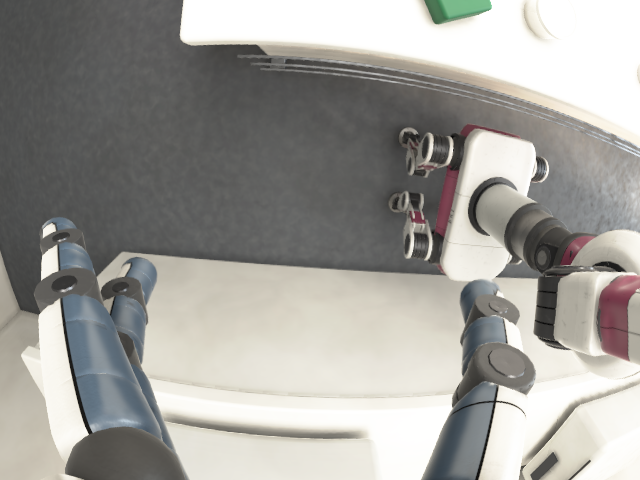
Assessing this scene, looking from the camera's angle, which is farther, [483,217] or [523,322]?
[523,322]

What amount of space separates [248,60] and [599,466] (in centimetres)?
219.5

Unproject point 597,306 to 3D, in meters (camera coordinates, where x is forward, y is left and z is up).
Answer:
(0.262, -0.297, -0.071)

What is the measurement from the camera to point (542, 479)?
0.906 meters

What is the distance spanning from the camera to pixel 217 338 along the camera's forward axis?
1.064 m

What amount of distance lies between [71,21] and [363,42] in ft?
5.337

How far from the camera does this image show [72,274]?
0.221 ft

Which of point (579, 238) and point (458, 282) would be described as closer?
point (579, 238)

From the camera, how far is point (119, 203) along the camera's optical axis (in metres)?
1.484

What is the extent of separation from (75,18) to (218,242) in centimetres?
142.2

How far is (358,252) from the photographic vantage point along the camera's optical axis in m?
1.633

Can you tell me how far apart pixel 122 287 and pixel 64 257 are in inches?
1.28

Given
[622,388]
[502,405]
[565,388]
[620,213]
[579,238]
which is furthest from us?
[620,213]

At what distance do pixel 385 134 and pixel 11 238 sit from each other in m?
2.393

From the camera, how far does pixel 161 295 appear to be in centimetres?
124.1

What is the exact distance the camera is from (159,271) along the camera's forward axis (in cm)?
140.3

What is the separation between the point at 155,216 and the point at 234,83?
0.757 metres

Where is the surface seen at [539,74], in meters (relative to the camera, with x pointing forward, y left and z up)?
(0.498, -0.434, 0.327)

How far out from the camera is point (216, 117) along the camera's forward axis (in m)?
1.342

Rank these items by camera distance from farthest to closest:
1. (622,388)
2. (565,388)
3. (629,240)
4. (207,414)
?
(622,388) → (565,388) → (207,414) → (629,240)

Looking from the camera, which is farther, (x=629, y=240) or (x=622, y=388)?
(x=622, y=388)

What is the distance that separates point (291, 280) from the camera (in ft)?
4.800

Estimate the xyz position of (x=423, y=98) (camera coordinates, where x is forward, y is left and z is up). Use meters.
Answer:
(1.330, -0.458, 0.627)
